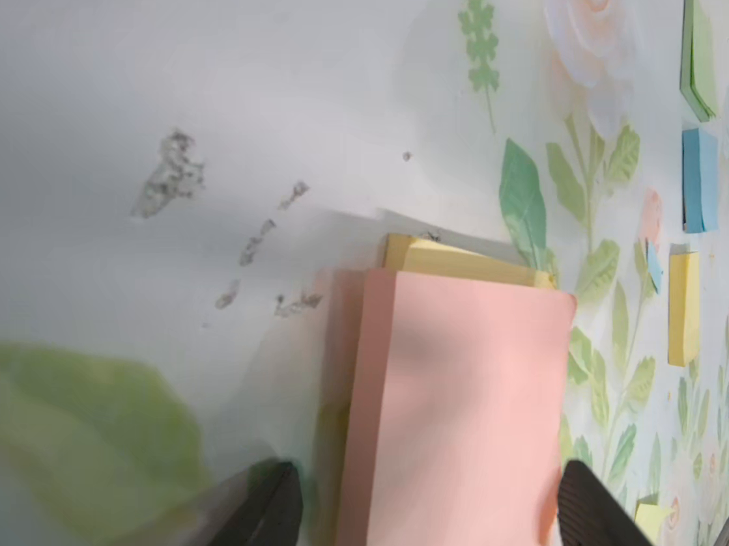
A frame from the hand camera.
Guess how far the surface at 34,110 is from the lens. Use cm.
Maybe 7.3 cm.
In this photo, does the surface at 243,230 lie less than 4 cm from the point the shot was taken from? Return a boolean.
False
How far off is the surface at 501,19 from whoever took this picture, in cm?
Close to 14.4 cm.
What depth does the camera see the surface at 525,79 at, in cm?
Around 15.6 cm.
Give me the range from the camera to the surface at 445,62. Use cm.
Its depth is about 12.8 cm.
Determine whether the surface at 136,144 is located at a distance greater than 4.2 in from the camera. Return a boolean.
False
